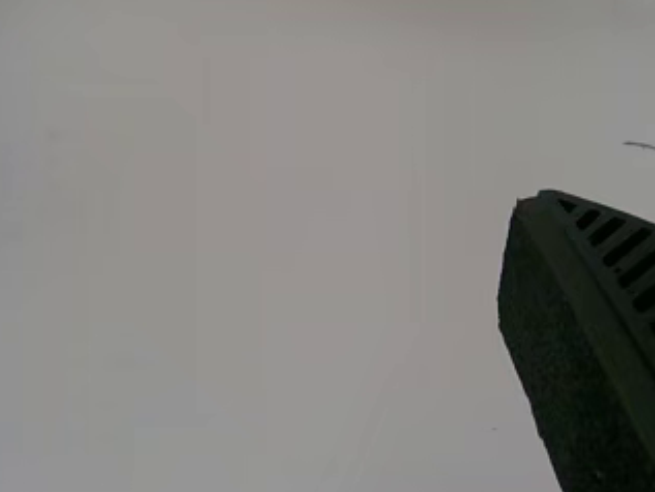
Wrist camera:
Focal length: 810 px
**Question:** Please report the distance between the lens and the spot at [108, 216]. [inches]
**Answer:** 13.8in, roughly.

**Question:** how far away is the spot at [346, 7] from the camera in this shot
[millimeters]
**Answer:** Maybe 375mm.

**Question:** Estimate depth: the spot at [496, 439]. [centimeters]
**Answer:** About 37.8cm from the camera.

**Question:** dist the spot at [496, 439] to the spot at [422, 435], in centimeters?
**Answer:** About 3.4cm apart.

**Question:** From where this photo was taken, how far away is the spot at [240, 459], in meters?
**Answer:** About 0.357m.

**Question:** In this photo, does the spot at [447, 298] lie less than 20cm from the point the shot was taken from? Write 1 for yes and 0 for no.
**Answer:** 0

